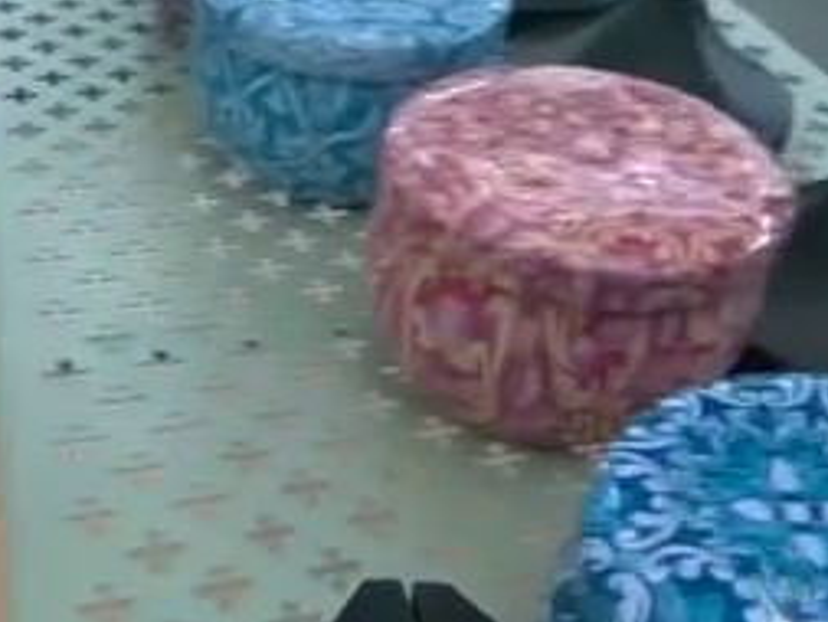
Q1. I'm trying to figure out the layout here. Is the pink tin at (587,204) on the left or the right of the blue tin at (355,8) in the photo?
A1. right

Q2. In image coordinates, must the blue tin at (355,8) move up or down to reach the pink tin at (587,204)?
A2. down

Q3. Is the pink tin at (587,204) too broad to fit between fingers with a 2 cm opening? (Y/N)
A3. Y

